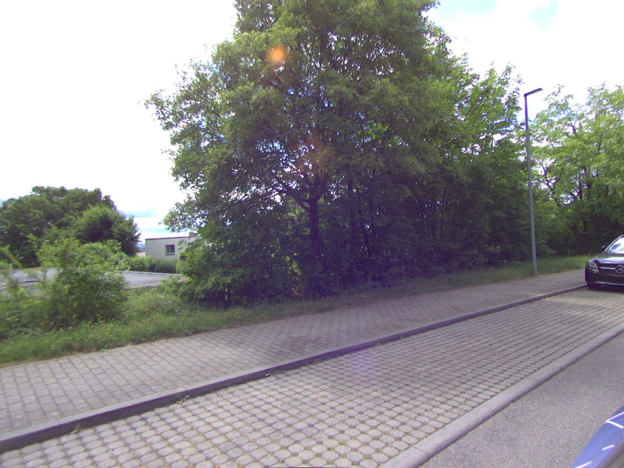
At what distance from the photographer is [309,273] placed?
9016 mm

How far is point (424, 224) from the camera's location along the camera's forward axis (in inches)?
526

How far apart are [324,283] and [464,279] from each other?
4554mm

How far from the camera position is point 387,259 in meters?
12.7

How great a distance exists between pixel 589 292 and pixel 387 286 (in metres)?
4.85

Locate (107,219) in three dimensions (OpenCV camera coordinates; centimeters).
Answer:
(-2222, -148, 4176)

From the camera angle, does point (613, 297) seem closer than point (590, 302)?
No

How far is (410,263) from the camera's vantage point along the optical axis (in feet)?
41.3

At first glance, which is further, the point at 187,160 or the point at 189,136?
the point at 189,136

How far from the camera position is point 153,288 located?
7993 mm

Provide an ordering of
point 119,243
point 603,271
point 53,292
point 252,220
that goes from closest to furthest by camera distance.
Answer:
point 53,292
point 252,220
point 603,271
point 119,243

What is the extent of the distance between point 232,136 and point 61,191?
5221cm

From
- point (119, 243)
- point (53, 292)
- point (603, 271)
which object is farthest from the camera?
point (119, 243)

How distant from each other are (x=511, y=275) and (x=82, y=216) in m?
40.2

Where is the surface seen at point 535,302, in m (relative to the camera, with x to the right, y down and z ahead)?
(4.83, 1.41, 8.45)

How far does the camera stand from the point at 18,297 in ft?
19.4

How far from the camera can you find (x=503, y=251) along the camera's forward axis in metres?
16.1

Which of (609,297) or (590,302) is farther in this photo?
(609,297)

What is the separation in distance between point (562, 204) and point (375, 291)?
2131 centimetres

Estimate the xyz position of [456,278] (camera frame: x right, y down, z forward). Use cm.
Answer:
(413, 122, 1111)

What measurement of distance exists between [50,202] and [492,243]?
50517 mm

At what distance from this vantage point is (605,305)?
7.74m

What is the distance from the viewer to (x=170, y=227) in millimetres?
8771
